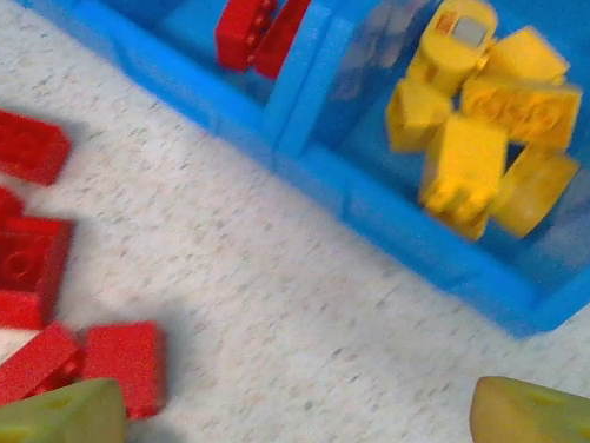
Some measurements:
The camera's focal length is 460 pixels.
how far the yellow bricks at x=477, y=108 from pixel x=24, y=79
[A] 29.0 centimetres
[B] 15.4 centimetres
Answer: A
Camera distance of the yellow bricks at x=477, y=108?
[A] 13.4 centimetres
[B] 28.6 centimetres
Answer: B
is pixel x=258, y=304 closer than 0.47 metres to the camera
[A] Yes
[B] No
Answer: A
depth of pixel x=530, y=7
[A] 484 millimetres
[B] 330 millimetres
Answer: B
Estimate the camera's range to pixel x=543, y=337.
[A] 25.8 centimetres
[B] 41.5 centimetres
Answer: A
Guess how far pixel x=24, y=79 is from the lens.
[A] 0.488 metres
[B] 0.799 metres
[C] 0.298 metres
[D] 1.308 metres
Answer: C
